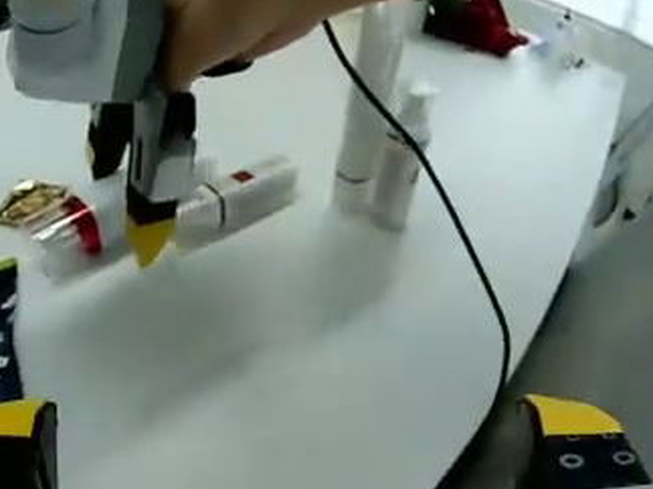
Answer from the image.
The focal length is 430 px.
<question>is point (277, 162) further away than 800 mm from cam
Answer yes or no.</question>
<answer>No.</answer>
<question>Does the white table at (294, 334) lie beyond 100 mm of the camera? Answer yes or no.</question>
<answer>Yes.</answer>
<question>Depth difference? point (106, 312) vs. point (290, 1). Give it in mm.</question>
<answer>by 75 mm</answer>
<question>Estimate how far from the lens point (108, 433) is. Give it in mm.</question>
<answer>Its depth is about 190 mm.</answer>
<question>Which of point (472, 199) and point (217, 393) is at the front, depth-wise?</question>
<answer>Going with point (217, 393).</answer>
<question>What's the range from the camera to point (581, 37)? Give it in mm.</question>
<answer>Approximately 1220 mm.</answer>
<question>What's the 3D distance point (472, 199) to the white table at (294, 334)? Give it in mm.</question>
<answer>It's about 251 mm.</answer>
